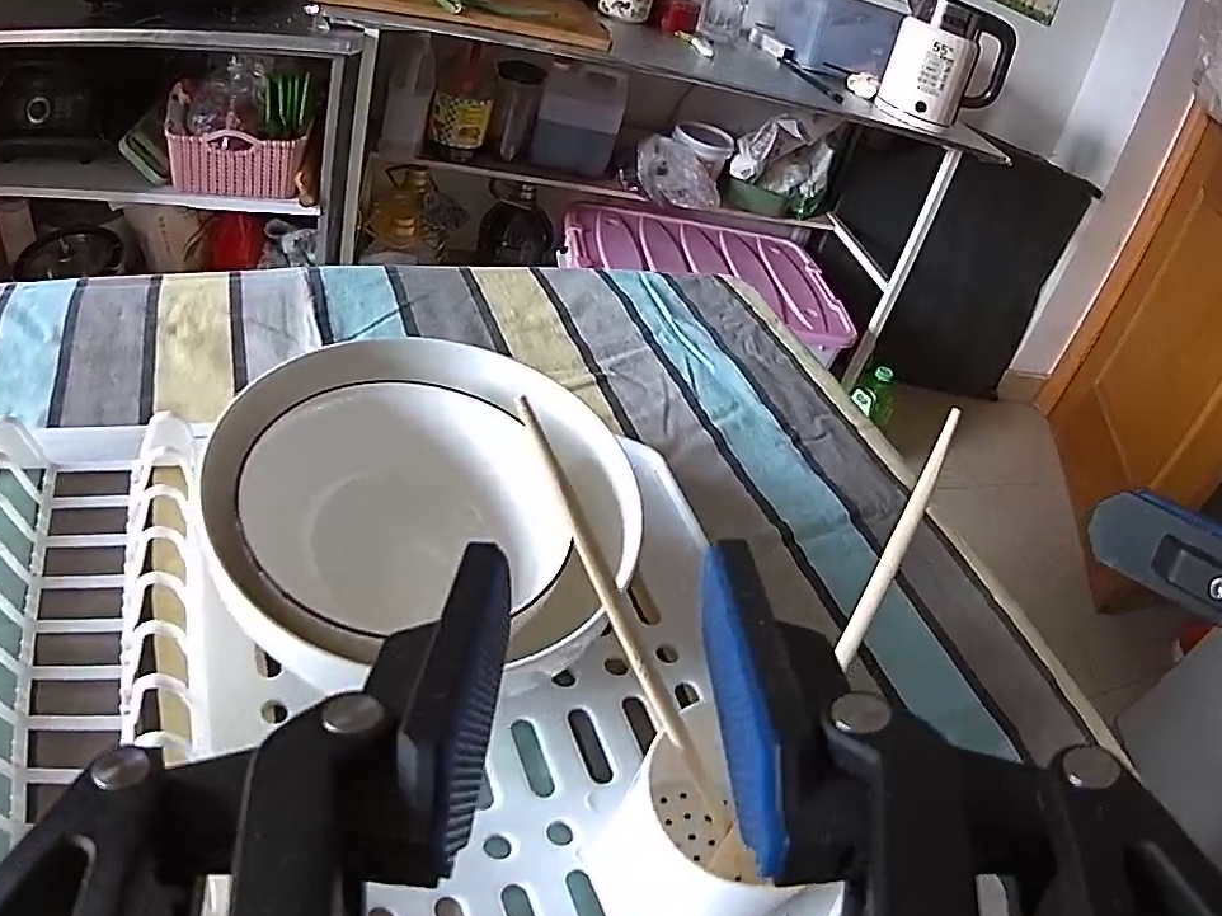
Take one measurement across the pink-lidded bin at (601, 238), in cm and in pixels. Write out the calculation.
Physical span ≈ 59.3 cm
Edges: (569, 209), (850, 318)
Apparent span = sqrt((850 - 569)^2 + (318 - 209)^2) = 301 px
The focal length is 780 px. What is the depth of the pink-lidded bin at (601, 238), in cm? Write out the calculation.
Distance = focal length * physical span / apparent span = 780 * 59.3 / 301 = 153.7 cm
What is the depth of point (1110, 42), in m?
1.59
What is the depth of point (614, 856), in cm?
22.4
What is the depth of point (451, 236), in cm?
154.4
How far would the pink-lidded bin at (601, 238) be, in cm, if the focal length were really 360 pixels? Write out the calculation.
Distance = focal length * physical span / apparent span = 360 * 59.3 / 301 = 70.9 cm
